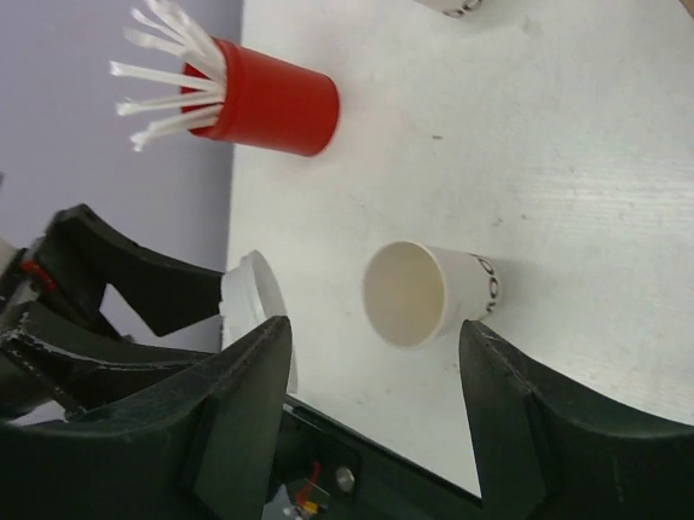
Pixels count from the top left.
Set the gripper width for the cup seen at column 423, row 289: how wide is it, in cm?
7.7 cm
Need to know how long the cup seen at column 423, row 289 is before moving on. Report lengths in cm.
11.7 cm
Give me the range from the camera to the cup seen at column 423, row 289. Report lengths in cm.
40.2 cm
